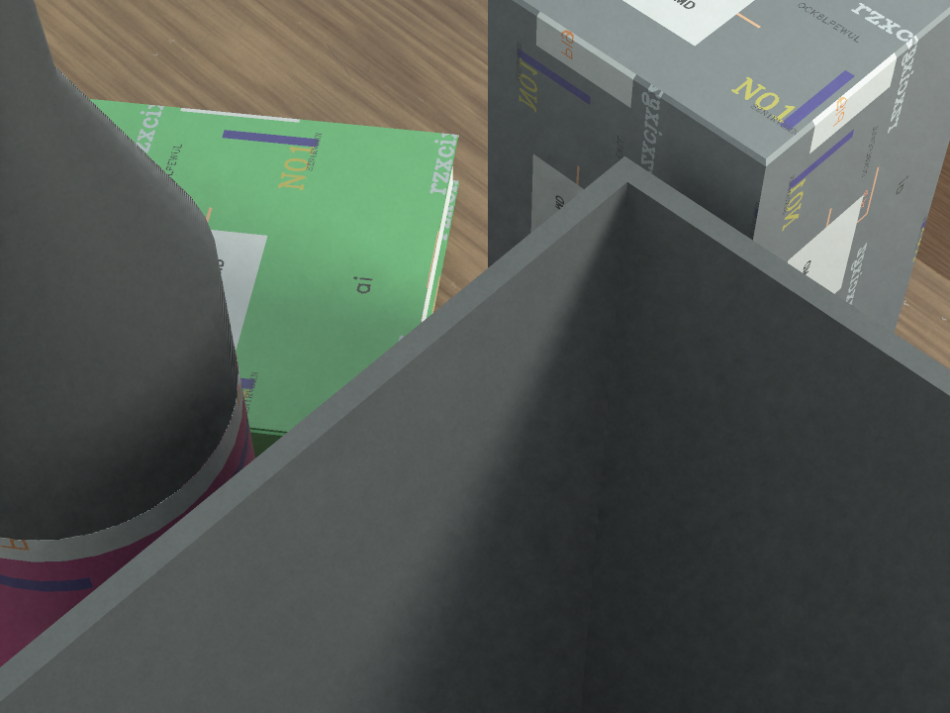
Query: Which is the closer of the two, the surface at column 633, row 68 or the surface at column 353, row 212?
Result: the surface at column 633, row 68
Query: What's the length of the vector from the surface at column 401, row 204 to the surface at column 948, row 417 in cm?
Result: 31.0 centimetres
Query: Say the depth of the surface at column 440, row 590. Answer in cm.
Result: 37.5 centimetres
